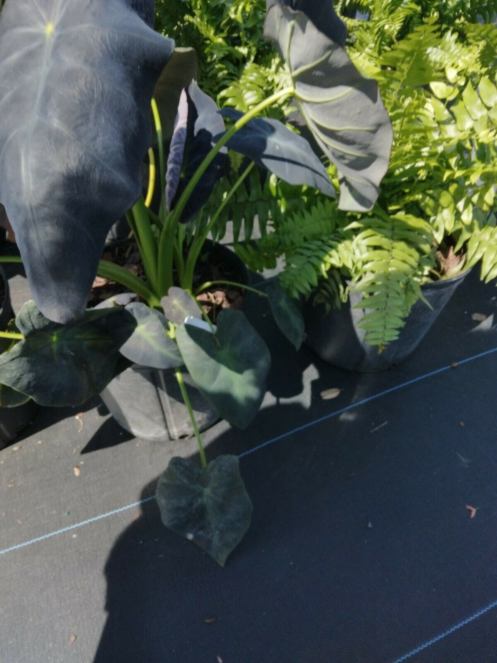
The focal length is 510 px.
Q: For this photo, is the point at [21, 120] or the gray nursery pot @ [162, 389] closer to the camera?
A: the point at [21, 120]
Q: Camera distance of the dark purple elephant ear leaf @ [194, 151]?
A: roughly 78.2 centimeters
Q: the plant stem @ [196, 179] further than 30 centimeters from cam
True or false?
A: true
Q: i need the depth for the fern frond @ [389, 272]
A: roughly 76.3 centimeters
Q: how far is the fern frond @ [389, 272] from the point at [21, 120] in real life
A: roughly 52.0 centimeters
